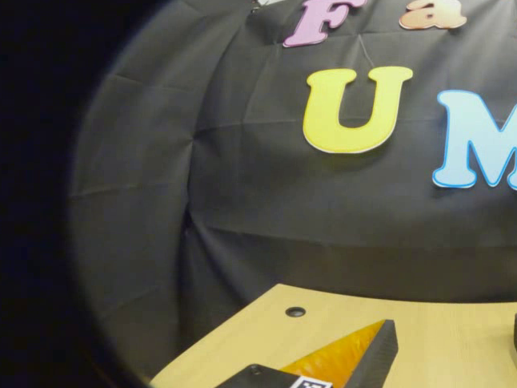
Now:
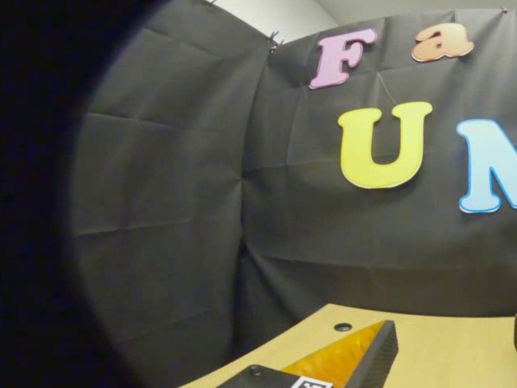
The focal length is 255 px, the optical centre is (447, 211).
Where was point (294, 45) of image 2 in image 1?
[278, 5]
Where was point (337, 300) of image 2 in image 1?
[288, 280]
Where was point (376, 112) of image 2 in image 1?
[351, 73]
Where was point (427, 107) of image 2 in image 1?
[408, 73]
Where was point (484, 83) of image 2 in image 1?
[472, 57]
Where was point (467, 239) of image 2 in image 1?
[437, 216]
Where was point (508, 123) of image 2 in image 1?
[492, 98]
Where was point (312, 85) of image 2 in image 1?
[286, 43]
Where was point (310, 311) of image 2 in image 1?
[259, 292]
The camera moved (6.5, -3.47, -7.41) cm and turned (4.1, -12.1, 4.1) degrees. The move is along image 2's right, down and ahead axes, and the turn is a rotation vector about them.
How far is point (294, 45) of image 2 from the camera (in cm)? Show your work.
In image 1: (278, 5)
Lens distortion: too large to triangulate
Estimated depth ≈ 90.9 cm
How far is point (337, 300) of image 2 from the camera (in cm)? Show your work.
In image 1: (288, 280)
Lens distortion: too large to triangulate
Estimated depth ≈ 86.7 cm
